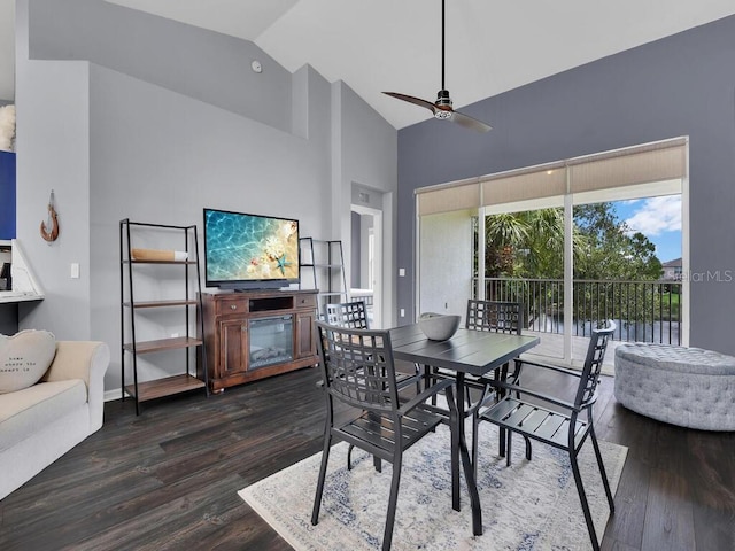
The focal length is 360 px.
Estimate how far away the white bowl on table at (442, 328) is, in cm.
223.2
